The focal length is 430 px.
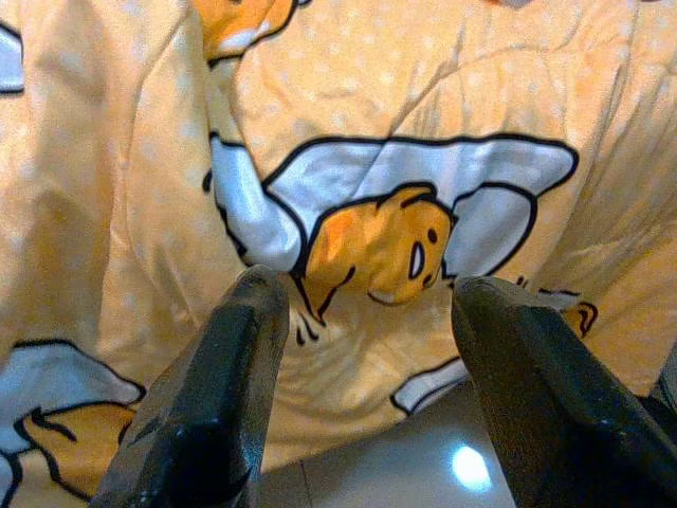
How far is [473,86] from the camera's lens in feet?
1.076

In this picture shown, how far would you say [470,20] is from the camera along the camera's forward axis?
357mm

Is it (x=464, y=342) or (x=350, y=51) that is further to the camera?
(x=350, y=51)

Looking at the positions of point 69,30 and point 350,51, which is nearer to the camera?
point 69,30

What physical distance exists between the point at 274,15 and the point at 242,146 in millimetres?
130

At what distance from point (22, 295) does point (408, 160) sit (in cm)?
27.9

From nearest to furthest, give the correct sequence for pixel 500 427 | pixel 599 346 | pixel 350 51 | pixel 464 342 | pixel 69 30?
1. pixel 500 427
2. pixel 464 342
3. pixel 69 30
4. pixel 350 51
5. pixel 599 346

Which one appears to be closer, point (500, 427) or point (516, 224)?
point (500, 427)

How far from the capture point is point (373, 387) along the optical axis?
42.7cm

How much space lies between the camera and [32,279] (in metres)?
0.280

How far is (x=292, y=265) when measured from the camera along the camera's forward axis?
0.310 metres

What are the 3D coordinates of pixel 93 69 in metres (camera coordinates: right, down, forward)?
(-0.156, -0.116, 0.272)

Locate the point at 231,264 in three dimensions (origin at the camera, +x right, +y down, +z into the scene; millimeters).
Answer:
(-70, 9, 278)

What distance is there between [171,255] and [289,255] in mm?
78

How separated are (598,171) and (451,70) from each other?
154 millimetres

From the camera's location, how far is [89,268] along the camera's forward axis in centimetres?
29.0

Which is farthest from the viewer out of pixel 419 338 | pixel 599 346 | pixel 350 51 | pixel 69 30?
pixel 599 346

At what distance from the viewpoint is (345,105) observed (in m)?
0.308

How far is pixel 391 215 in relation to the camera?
0.328 meters

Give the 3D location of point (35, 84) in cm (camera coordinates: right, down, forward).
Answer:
(-18.6, -10.2, 26.3)

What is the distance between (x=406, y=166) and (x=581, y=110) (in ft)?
0.494

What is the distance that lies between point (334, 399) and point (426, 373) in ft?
0.349

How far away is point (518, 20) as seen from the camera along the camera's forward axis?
0.362 meters
